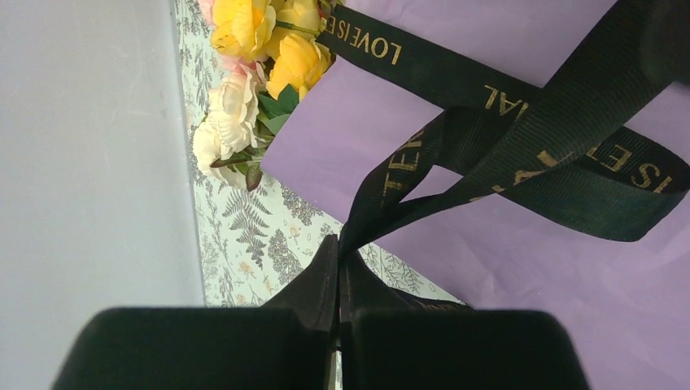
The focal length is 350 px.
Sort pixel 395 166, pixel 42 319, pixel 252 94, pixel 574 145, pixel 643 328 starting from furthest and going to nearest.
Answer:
pixel 42 319 > pixel 252 94 > pixel 643 328 > pixel 395 166 > pixel 574 145

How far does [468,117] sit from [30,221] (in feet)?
1.492

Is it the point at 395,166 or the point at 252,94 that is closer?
the point at 395,166

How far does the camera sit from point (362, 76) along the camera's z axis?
0.645 ft

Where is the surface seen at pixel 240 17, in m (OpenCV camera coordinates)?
(-0.064, -0.109, 0.208)

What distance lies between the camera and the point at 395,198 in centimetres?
10.9

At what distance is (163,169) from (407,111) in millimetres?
393

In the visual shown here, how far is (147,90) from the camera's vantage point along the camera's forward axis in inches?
16.67

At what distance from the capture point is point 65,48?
35.3cm

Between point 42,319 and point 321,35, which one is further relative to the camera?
point 42,319

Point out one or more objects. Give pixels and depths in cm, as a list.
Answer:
- paper [504, 269]: 19.4 cm
- black ribbon [521, 155]: 9.6 cm

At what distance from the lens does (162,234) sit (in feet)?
1.607

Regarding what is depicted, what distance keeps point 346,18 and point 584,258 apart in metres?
0.176

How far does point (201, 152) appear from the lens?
312 millimetres

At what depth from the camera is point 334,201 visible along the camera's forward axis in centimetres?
25.5

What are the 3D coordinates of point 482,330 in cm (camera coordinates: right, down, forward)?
(1.3, 1.2, 3.2)

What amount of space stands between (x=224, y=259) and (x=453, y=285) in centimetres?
34.0

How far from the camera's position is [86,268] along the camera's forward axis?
1.395 ft
